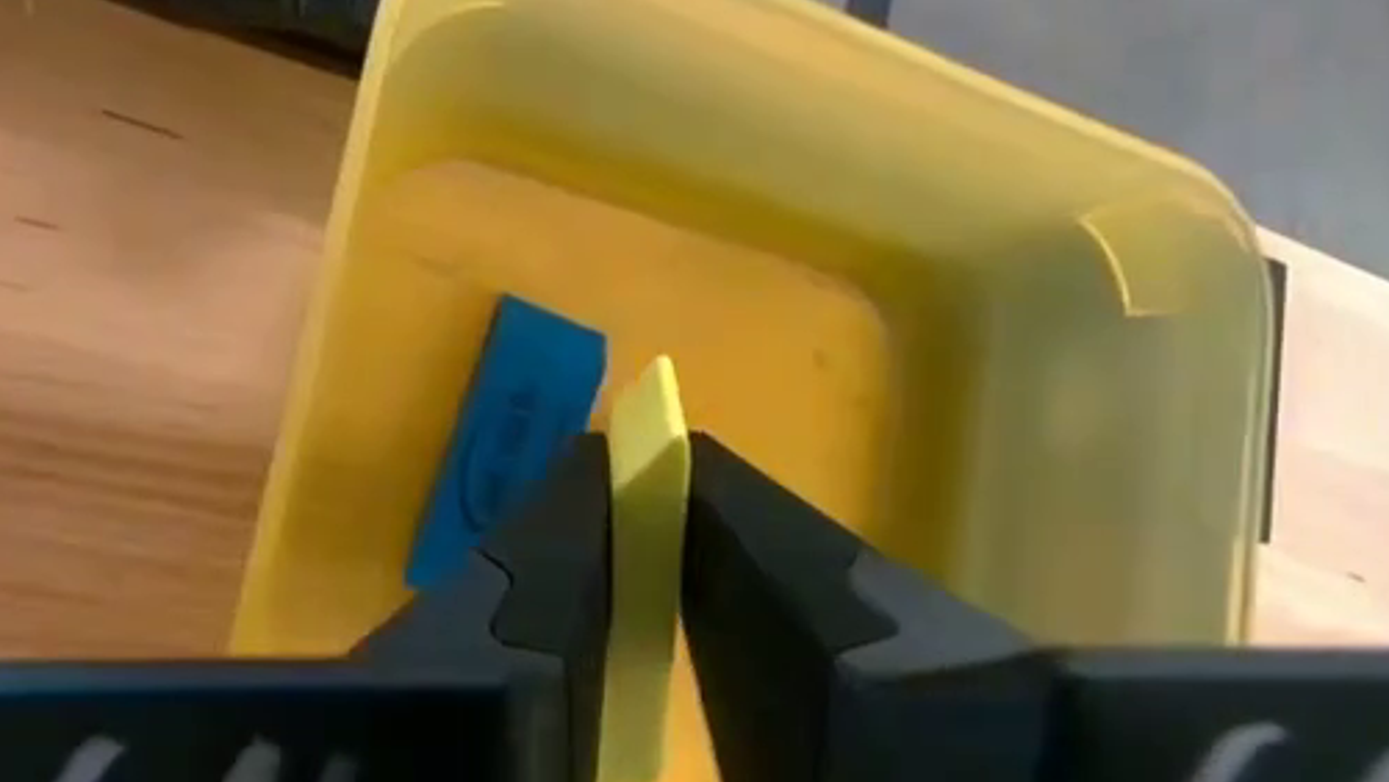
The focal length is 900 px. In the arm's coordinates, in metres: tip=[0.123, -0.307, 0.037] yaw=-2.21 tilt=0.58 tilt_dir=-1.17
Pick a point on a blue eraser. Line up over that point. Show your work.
Blue eraser: at (503, 439)
Going straight down, the gripper lands at: (532, 461)
Gap right in the picture ≈ -0.007 m
Gap up in the picture ≈ 0.004 m
Picture right, in the arm's axes = (cos(yaw), sin(yaw)) = (cos(-2.21), sin(-2.21)) = (-0.597, -0.803)
Picture up, in the arm's axes = (-sin(yaw), cos(yaw)) = (0.803, -0.597)
Move = gap right × picture right + gap up × picture up = -0.007 × (-0.597, -0.803) + 0.004 × (0.803, -0.597) = (0.007, 0.003) m
Target = tip + move = (0.123, -0.307) + (0.007, 0.003) = (0.130, -0.304) m
Distance to move = √(0.007² + 0.003²) = 0.008 m
Lined up already (within 0.02 m)? 0.008 < 0.02, so yes
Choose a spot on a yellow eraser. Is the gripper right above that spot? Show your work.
Yellow eraser: at (647, 542)
Going straight down, the gripper lands at: (532, 461)
Gap right in the picture ≈ -0.006 m (measured parallel to the ground, though from here the point appears right of the landing spot)
Gap up in the picture ≈ -0.007 m
Picture right, in the arm's axes = (cos(yaw), sin(yaw)) = (cos(-2.21), sin(-2.21)) = (-0.597, -0.803)
Picture up, in the arm's axes = (-sin(yaw), cos(yaw)) = (0.803, -0.597)
Move = gap right × picture right + gap up × picture up = -0.006 × (-0.597, -0.803) + (-0.007) × (0.803, -0.597) = (-0.002, 0.009) m
Target = tip + move = (0.123, -0.307) + (-0.002, 0.009) = (0.121, -0.298) m
Distance to move = √((-0.002)² + 0.009²) = 0.009 m
Lined up (within 0.02 m)? 0.009 < 0.02, so yes
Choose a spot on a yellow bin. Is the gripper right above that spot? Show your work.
Yellow bin: at (1049, 342)
Going straight down, the gripper lands at: (532, 461)
Gap right in the picture ≈ 0.084 m
Gap up in the picture ≈ 0.020 m
Picture right, in the arm's axes = (cos(yaw), sin(yaw)) = (cos(-2.21), sin(-2.21)) = (-0.597, -0.803)
Picture up, in the arm's axes = (-sin(yaw), cos(yaw)) = (0.803, -0.597)
Move = gap right × picture right + gap up × picture up = 0.084 × (-0.597, -0.803) + 0.020 × (0.803, -0.597) = (-0.034, -0.079) m
Target = tip + move = (0.123, -0.307) + (-0.034, -0.079) = (0.089, -0.386) m
Distance to move = √((-0.034)² + (-0.079)²) = 0.086 m
Lined up (within 0.02 m)? 0.086 ≥ 0.02, so no
